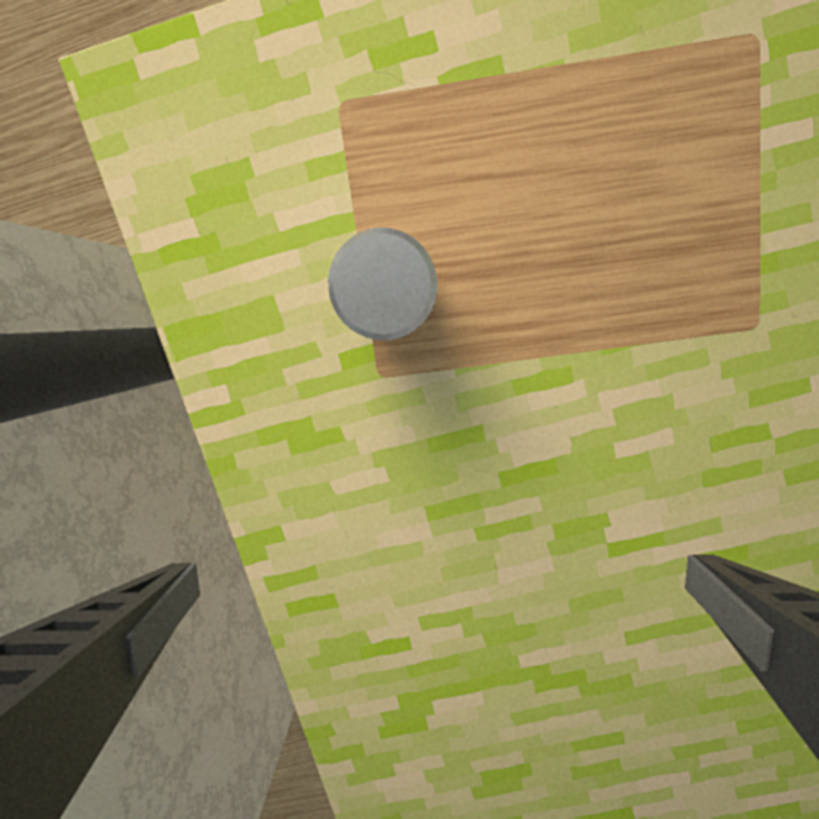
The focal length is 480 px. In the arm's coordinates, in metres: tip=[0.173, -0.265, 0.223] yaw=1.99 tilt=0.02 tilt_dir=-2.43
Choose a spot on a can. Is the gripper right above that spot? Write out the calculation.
Can: at (382, 284)
Spot straight below the gripper: (428, 379)
Gap right in the image ≈ -0.027 m
Gap up in the image ≈ 0.073 m
Image right, in the arm's axes = (cos(yaw), sin(yaw)) = (cos(1.99), sin(1.99)) = (-0.407, 0.913)
Image up, in the arm's axes = (-sin(yaw), cos(yaw)) = (-0.913, -0.407)
Move = gap right · image right + gap up · image up = -0.027 · (-0.407, 0.913) + 0.073 · (-0.913, -0.407) = (-0.056, -0.054) m
New position = tip + move = (0.173, -0.265) + (-0.056, -0.054) = (0.117, -0.319) m
Distance to move = √((-0.056)² + (-0.054)²) = 0.078 m
Lined up (within 0.02 m)? 0.078 ≥ 0.02, so no
